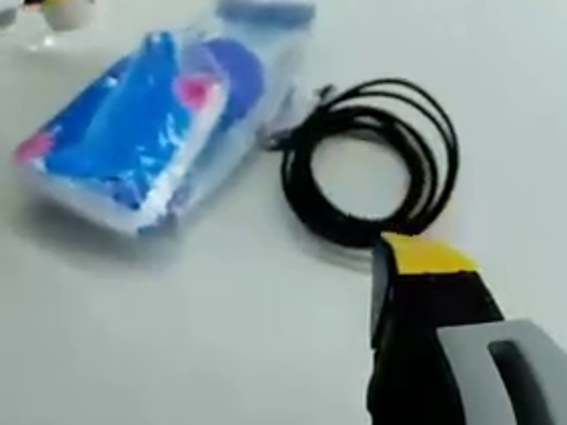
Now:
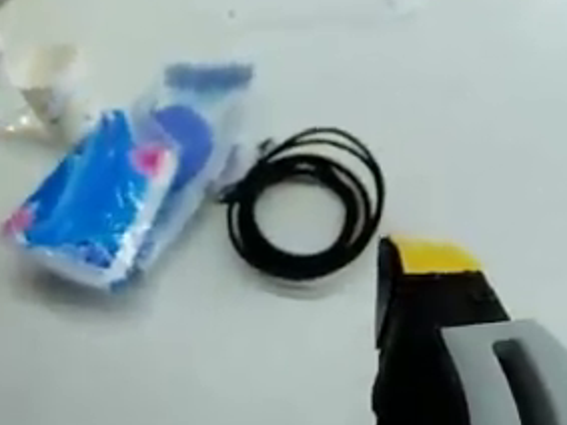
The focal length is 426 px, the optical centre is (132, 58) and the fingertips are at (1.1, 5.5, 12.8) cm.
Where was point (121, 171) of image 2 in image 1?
[161, 101]
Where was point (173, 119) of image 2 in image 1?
[224, 51]
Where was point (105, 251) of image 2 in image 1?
[135, 191]
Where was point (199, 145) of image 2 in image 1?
[250, 85]
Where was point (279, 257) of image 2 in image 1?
[336, 218]
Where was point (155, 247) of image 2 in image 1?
[193, 192]
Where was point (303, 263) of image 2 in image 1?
[363, 228]
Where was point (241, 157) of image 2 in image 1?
[297, 102]
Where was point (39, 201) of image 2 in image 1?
[62, 125]
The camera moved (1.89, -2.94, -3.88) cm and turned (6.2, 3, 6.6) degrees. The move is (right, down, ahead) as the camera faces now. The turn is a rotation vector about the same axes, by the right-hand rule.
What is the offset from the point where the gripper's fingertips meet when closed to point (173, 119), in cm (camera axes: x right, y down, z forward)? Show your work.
Same point in image 1: (224, 51)
Lens distortion: small
With the camera's turn undone = (224, 51) rotated by (-6.2, -3, -6.6) degrees = (202, 88)
Parallax in y = 88 − 119 = -31 px
Pixels from centre = 88 − 58 = 30 px
Depth = (focal length × move down − pixels from centre × move ahead) ÷ parallax = (426 × (-2.94) − 30 × (-3.88)) ÷ (-31) = (-1252.44 − (-116.4)) ÷ (-31) = -1136.04 ÷ (-31) = 36.6 cm
Right of the camera = (x − centre x) × depth ÷ focal length = (173 − 132) × 36.6 ÷ 426 = 3.5 cm
Down from the camera = (y − centre y) × depth ÷ focal length = (119 − 58) × 36.6 ÷ 426 = 5.2 cm
From the fingertips = (right, down, depth) − fingertips = (3.5, 5.2, 36.6) − (1.1, 5.5, 12.8) = (2.4, -0.3, 23.8) cm
Is that point where the fingertips would close? no
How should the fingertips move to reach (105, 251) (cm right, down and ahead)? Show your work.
Same point in image 1: (135, 191)
Lens distortion: too large to triangulate
Depth by eye ≈ 25.9 cm
Right of the camera ≈ -1.8 cm
Down from the camera ≈ 12.7 cm
From the fingertips = (right, down, depth) − fingertips = (-1.8, 12.7, 25.9) − (1.1, 5.5, 12.8) = (-2.9, 7.2, 13.1) cm
Is that point where the fingertips would close? no
